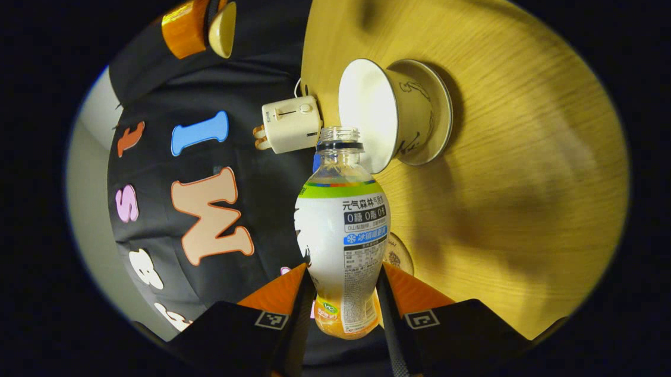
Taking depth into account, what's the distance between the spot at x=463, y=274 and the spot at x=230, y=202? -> ~67.3 cm
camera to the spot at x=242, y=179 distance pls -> ~62.1 cm
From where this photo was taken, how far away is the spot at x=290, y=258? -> ~60.3 cm
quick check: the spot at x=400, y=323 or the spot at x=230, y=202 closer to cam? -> the spot at x=400, y=323
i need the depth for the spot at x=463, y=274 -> ~13.7 cm
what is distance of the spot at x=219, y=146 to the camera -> ~62.7 cm
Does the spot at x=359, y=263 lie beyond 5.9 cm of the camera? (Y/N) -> Y
